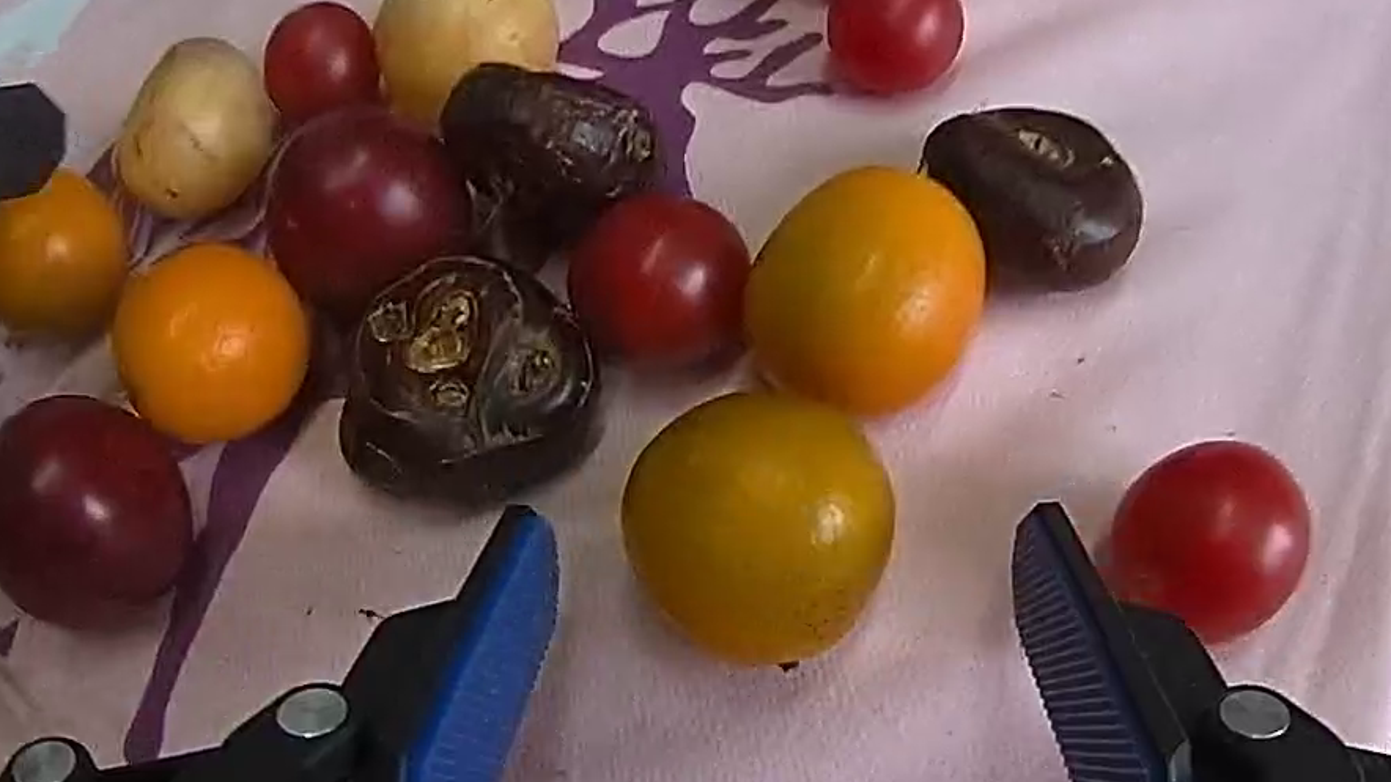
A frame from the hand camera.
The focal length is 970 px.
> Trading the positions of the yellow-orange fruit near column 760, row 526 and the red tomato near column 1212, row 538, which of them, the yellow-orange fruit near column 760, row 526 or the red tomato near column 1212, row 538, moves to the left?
the red tomato
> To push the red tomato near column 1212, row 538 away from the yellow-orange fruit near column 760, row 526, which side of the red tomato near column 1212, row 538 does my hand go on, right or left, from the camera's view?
left
